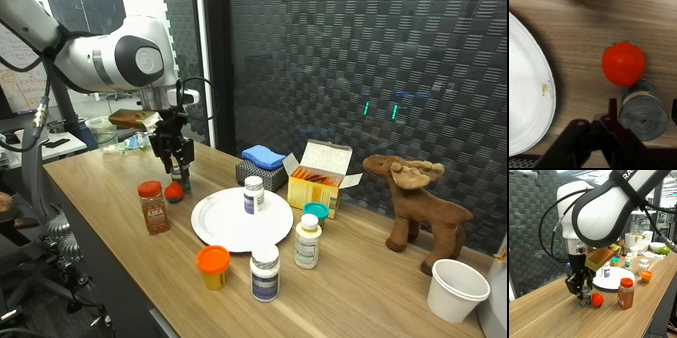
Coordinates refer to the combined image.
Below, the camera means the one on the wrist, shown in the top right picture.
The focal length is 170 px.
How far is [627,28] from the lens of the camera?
0.19 meters

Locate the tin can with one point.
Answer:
(643,120)

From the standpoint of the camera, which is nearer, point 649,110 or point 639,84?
point 649,110

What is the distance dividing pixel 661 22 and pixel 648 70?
0.06 meters

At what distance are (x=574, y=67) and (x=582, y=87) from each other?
0.088 ft

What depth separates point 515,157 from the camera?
0.26 metres

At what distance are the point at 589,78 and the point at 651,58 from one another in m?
0.08

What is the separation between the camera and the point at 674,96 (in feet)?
0.66

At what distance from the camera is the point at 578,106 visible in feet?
0.76

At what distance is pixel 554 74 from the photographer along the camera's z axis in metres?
0.22

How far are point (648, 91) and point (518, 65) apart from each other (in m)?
0.16

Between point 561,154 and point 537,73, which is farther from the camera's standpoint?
point 537,73

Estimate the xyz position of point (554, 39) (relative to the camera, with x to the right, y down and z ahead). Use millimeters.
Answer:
(-45, -52, 208)

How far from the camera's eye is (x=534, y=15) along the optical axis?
0.670ft

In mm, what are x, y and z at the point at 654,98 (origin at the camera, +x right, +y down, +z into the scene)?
(55, 13, 148)

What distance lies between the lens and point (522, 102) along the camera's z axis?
0.24 m

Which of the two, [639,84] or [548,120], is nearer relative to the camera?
[639,84]

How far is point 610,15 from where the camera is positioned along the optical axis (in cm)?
18.7
